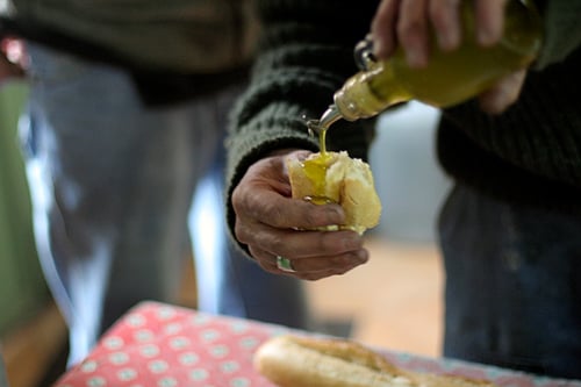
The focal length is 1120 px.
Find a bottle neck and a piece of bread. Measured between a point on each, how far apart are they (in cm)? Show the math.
Bottle neck: pixel (370, 93), depth: about 84.5 cm
Piece of bread: pixel (337, 186), depth: about 91.4 cm
Offset across the image: about 7.3 cm
Depth offset = 91.4 - 84.5 = 6.9 cm
Distance = sqrt(offset across the image^2 + depth offset^2) = sqrt(7.3^2 + 6.9^2) = 10.0 cm
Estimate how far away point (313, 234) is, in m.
0.90
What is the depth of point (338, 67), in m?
1.10
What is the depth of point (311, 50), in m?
1.10
